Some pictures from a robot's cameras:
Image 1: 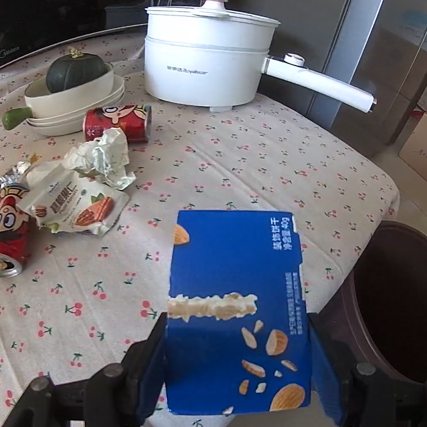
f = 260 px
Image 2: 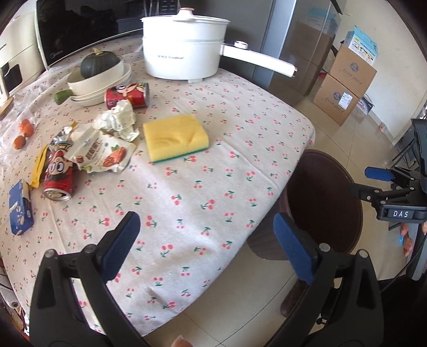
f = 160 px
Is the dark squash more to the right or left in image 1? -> left
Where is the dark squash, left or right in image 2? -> left
